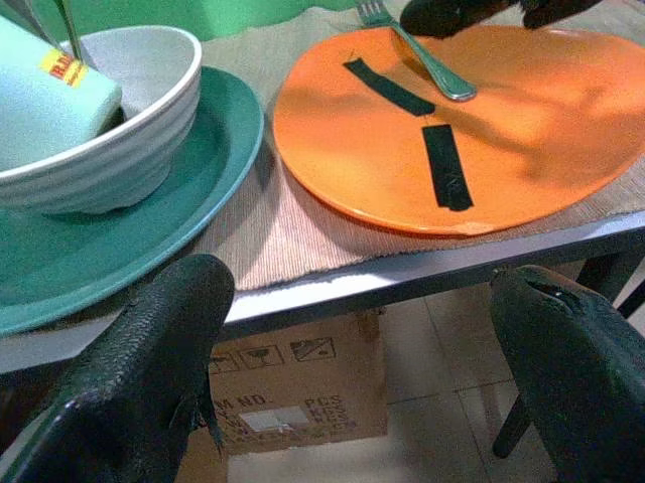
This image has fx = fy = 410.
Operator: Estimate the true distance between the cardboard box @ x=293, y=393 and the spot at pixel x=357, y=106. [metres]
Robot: roughly 0.47 m
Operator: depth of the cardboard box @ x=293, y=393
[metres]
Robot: roughly 0.62 m
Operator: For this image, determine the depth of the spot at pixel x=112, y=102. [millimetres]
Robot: roughly 205 mm
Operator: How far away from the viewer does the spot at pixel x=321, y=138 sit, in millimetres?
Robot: roughly 251 mm
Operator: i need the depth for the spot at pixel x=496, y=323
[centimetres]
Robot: roughly 10 cm
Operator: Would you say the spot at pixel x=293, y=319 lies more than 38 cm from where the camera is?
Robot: no
